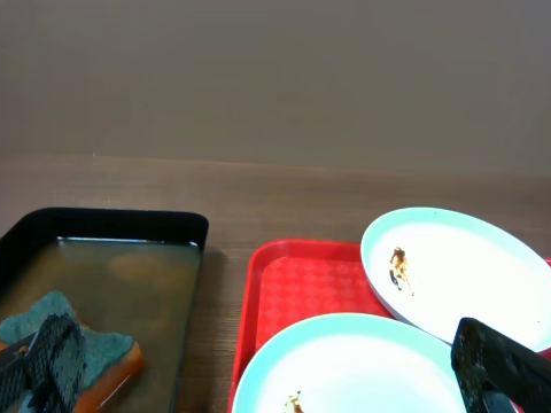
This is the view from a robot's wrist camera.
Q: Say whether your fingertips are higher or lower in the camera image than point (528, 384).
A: The fingertips are higher in the camera image.
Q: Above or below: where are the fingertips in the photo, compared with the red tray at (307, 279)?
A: In the photo, the fingertips are below the red tray at (307, 279).
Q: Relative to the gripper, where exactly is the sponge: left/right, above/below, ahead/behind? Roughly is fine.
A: The sponge is 102 millimeters to the left, 125 millimeters down and 106 millimeters forward.
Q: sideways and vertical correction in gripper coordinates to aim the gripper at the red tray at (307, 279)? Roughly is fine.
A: To center the red tray at (307, 279) on the tool axis, the gripper moves 38 millimeters to the right and 152 millimeters down.
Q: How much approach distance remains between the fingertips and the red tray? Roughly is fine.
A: About 227 millimeters.
